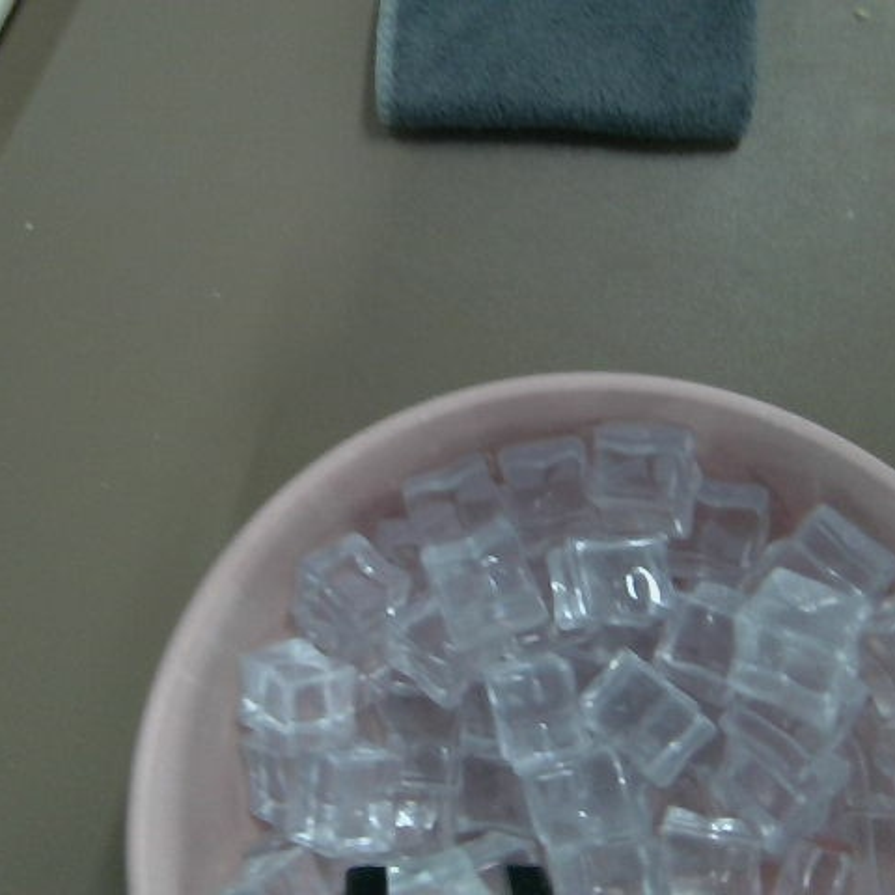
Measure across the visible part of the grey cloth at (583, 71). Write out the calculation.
Real size ~ 12.0 cm
Endpoints: (377, 71), (754, 71)
Size in the image = 754 - 377 = 377 px
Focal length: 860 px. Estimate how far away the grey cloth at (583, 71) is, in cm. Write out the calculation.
Depth = focal length * real size / size in the image = 860 * 12.0 / 377 = 27.4 cm
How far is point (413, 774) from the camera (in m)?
0.23
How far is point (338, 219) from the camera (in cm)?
29.8
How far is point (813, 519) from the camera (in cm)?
19.7
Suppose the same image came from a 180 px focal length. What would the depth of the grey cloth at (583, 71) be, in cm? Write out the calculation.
Depth = focal length * real size / size in the image = 180 * 12.0 / 377 = 5.7 cm
